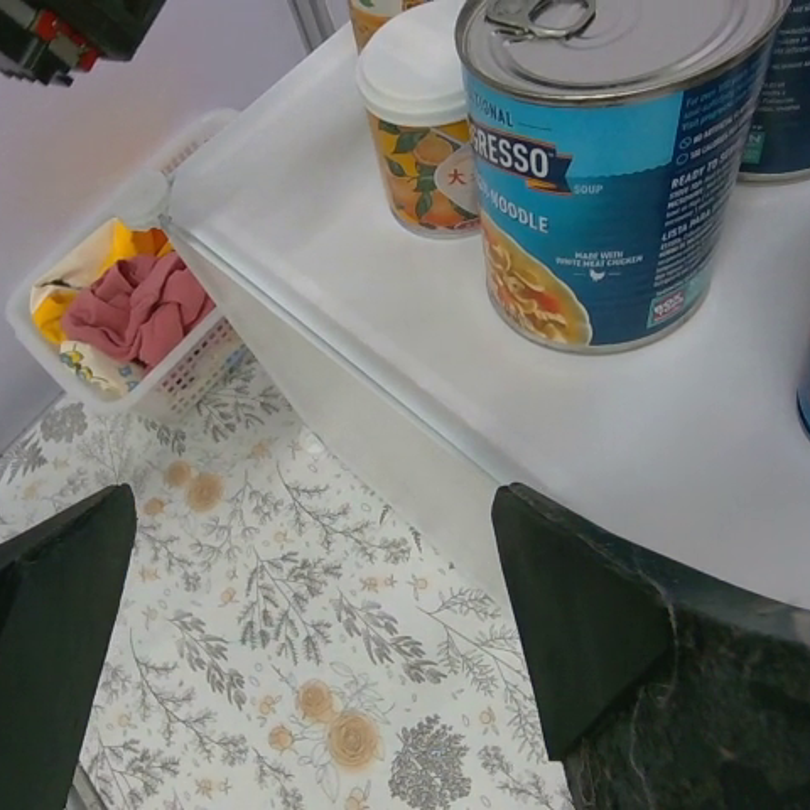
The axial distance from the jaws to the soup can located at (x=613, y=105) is 3.3 in.
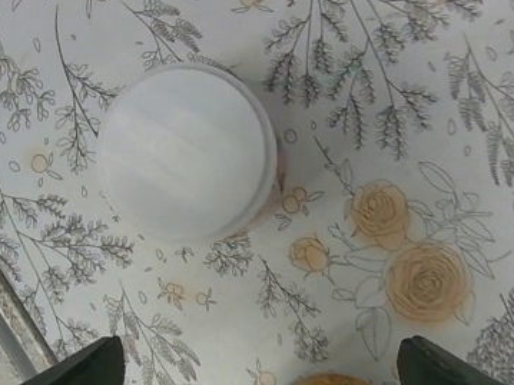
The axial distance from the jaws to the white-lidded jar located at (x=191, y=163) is 3.1 in.
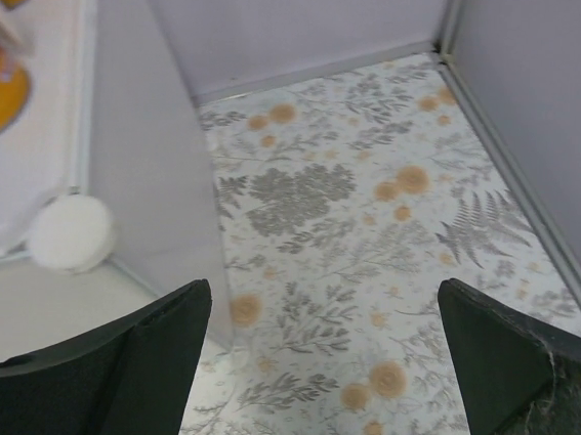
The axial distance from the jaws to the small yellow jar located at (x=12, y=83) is 4.6 in.
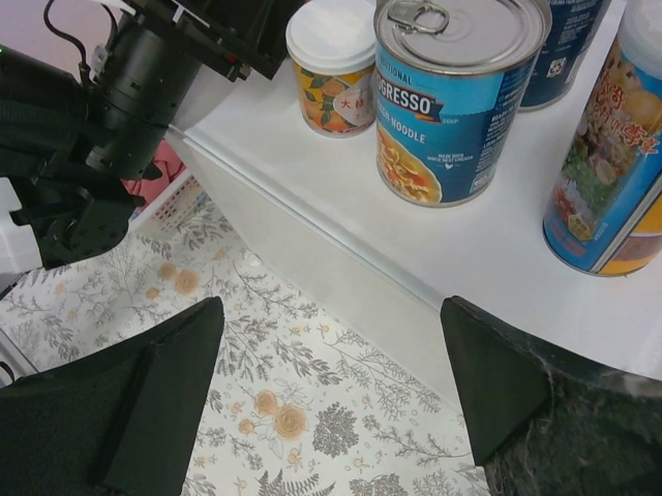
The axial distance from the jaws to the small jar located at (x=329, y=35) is 7.6 in.
